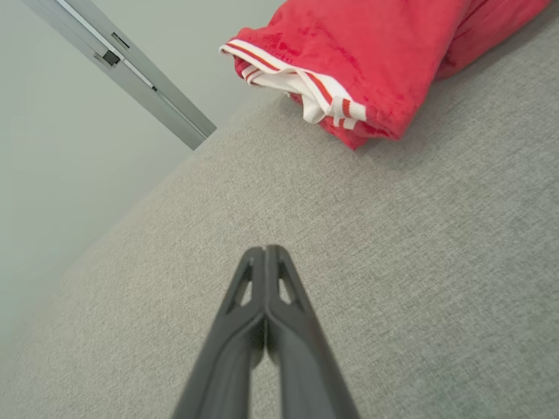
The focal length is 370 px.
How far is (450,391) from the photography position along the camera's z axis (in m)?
0.14

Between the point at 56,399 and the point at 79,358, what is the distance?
38mm

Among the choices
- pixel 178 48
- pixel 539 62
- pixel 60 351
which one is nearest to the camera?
pixel 539 62

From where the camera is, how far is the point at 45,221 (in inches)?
27.31

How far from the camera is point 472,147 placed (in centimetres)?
18.8

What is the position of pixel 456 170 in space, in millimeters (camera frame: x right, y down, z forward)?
(85, -18, 186)

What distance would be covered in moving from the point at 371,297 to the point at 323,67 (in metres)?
0.14

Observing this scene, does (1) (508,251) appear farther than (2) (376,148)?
No

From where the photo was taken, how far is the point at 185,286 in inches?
10.33

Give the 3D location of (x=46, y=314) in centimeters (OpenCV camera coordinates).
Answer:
(-27.8, 12.5, 41.2)

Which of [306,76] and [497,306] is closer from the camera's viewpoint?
[497,306]

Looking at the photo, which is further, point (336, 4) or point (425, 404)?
point (336, 4)

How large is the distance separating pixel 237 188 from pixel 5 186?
1.907 ft

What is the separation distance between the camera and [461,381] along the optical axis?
0.452 ft

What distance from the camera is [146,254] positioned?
13.01 inches

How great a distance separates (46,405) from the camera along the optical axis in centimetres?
29.7

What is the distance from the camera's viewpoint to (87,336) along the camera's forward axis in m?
0.32

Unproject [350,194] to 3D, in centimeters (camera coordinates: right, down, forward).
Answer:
(4.0, -0.9, 21.7)

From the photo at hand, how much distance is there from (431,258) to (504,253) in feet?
0.09

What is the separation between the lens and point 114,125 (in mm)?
632

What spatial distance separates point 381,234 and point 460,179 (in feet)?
0.14

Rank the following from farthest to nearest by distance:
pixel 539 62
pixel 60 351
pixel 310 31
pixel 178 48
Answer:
pixel 178 48
pixel 60 351
pixel 310 31
pixel 539 62

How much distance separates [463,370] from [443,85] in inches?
6.27
